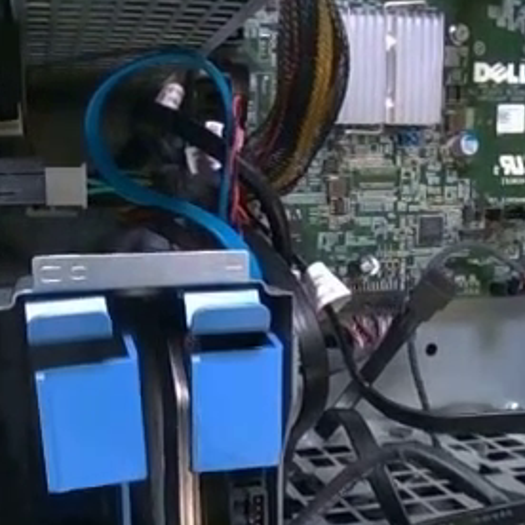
grip width for the blue bracket seen at column 236, row 392 = 0.020 metres
longest side of the blue bracket seen at column 236, row 392 = 0.038 metres
